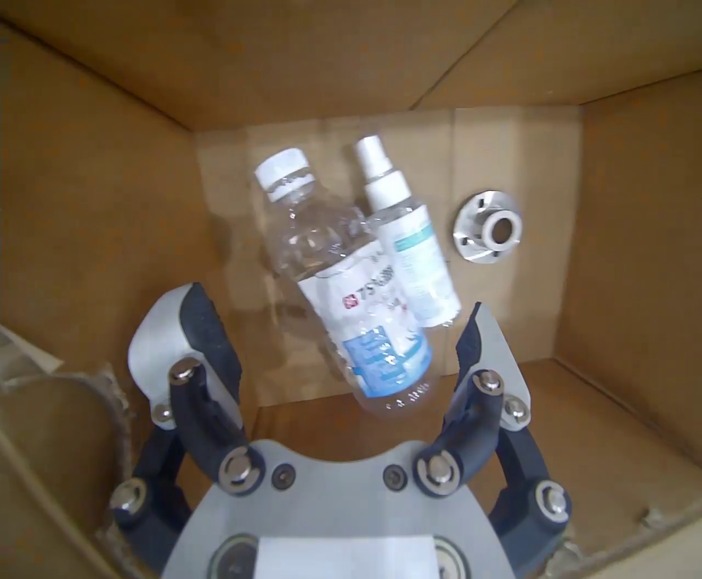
Say whether the spot at (105,251) is located less than 6 cm from the camera that shot this.
[A] Yes [B] No
[B] No
Say whether the spray bottle at pixel (410,241) is located less than 9 cm from the camera that shot this.
[A] Yes [B] No
[B] No
Say whether the metal flange at pixel (488,227) is located less than 10 cm from the camera that shot this.
[A] Yes [B] No
[B] No
Say whether the spot at (511,478) is located less than 4 cm from the camera that shot this.
[A] No [B] Yes
[A] No
Say whether the spot at (250,467) is located less than 4.5 cm from the camera that shot this.
[A] Yes [B] No
[B] No
Say whether the spot at (561,180) is located less than 40 cm from the camera that shot this.
[A] Yes [B] No
[A] Yes
